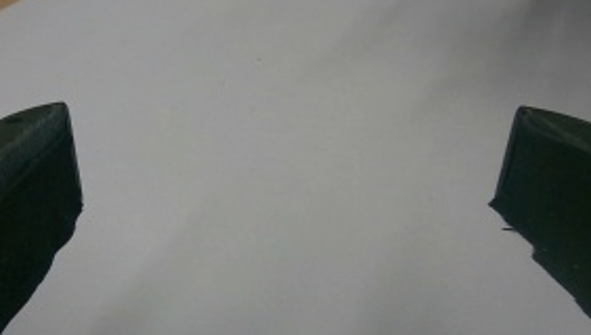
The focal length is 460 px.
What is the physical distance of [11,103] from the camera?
28.7 centimetres

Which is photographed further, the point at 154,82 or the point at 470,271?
the point at 154,82

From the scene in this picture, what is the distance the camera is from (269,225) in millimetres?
203

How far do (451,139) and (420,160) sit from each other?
0.02 metres

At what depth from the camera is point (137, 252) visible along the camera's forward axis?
7.73 inches

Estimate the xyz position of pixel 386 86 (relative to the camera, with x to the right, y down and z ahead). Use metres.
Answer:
(0.052, -0.047, 0.268)

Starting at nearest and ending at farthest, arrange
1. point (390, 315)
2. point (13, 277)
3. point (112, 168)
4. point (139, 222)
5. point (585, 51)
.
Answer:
1. point (13, 277)
2. point (390, 315)
3. point (139, 222)
4. point (112, 168)
5. point (585, 51)

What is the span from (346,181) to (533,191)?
0.436ft

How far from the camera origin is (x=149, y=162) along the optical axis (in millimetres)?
236

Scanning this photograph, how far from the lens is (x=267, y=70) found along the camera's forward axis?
0.953 feet

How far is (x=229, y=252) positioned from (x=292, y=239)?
0.089ft

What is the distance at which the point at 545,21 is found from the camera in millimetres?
305

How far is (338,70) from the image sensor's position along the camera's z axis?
0.930ft

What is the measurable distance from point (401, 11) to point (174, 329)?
0.27 metres

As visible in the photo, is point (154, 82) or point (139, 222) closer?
point (139, 222)

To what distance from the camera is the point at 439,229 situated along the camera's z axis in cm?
19.6

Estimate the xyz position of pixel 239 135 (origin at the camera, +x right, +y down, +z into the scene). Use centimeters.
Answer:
(-3.1, -1.8, 24.7)

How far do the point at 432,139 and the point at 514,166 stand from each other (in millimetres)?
147

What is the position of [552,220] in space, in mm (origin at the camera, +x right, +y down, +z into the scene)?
(45, 9, 84)

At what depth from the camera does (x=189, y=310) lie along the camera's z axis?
0.18 meters

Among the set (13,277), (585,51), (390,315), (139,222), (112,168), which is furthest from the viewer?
(585,51)

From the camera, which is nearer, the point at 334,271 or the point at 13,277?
the point at 13,277

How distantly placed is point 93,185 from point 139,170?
24 mm
